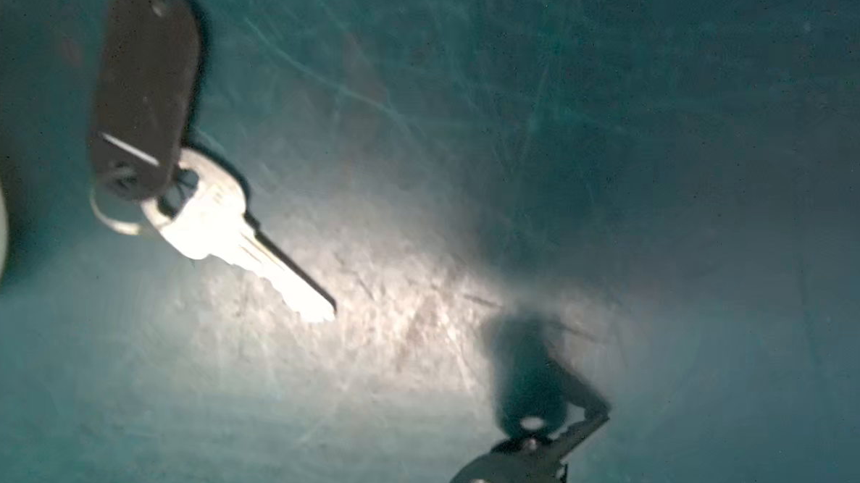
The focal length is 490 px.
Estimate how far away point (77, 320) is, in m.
0.138
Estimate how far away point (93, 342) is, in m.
0.140
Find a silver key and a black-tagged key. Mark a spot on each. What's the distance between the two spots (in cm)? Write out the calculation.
Silver key: at (208, 231), depth: about 12.6 cm
Black-tagged key: at (149, 59), depth: about 11.1 cm
Gap in the image plane: about 3.5 cm
Depth gap = 12.6 - 11.1 = 1.5 cm
Straight-line distance = sqrt(gap in the image plane^2 + depth gap^2) = sqrt(3.5^2 + 1.5^2) = 3.8 cm
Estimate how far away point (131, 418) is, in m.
0.149
